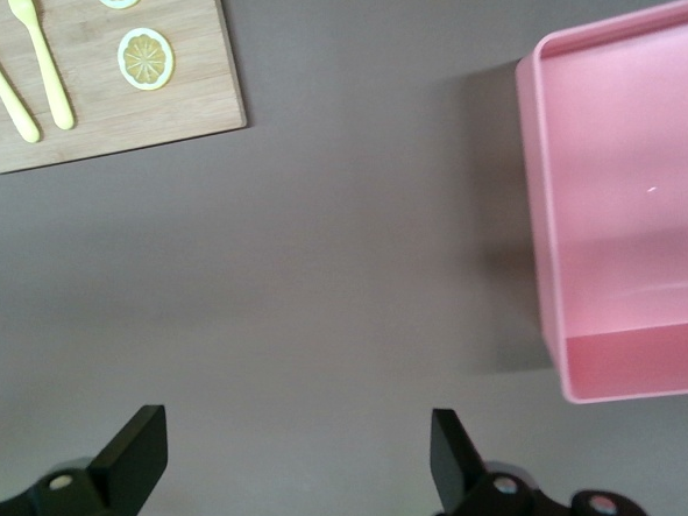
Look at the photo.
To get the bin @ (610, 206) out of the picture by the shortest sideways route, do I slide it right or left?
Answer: Right
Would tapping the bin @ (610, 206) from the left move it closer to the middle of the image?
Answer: No
